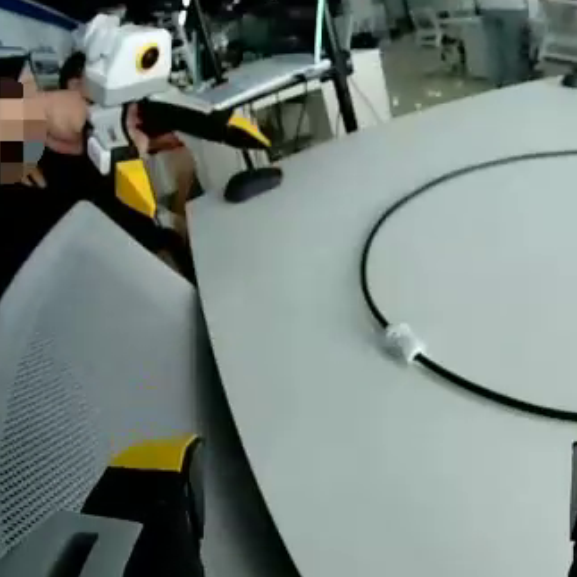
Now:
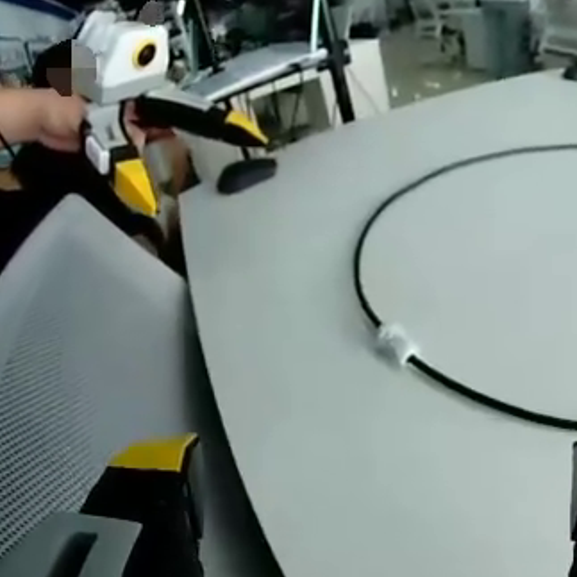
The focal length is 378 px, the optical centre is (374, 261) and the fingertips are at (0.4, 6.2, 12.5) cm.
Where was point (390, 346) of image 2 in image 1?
[397, 345]
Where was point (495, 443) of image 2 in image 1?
[500, 440]
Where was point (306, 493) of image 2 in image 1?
[318, 491]
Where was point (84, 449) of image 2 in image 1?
[98, 446]
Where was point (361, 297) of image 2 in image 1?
[368, 299]
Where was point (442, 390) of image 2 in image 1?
[449, 386]
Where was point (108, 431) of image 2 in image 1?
[119, 431]
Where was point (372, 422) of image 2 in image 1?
[381, 419]
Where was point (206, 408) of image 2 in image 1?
[217, 408]
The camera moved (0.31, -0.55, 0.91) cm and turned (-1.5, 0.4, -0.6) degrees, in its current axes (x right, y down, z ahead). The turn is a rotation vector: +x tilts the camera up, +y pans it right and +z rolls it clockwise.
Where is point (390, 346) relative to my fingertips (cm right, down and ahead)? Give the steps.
Same point in image 1: (397, 345)
Lens distortion: small
Without the rotation = (397, 345) rotated by (1.5, -0.4, 0.6) degrees = (393, 335)
Disparity in y = 335 − 346 = -11 px
Pixels from centre = 335 − 261 = 74 px
Depth = (focal length × move down − pixels from centre × move ahead) / disparity = (378 × (-0.55) − 74 × 0.91) / (-11) = (-207.9 − 67.34) / (-11) = -275.24 / (-11) = 25.0 cm
Right of the camera = (x − centre x) × depth / focal length = (390 − 374) × 25.0 / 378 = 1.1 cm
Down from the camera = (y − centre y) × depth / focal length = (346 − 261) × 25.0 / 378 = 5.6 cm
From the fingertips = (right, down, depth) − fingertips = (1.1, 5.6, 25.0) − (0.4, 6.2, 12.5) = (0.7, -0.6, 12.5) cm
If I closed now, would that point be between the fingertips? no
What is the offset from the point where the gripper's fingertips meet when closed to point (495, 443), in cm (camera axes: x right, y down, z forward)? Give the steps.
Same point in image 1: (500, 440)
Lens distortion: too large to triangulate
Estimated depth ≈ 20.1 cm
Right of the camera ≈ 7.3 cm
Down from the camera ≈ 11.0 cm
From the fingertips = (right, down, depth) − fingertips = (7.3, 11.0, 20.1) − (0.4, 6.2, 12.5) = (6.9, 4.8, 7.6) cm
If I closed now, would that point be between the fingertips? no
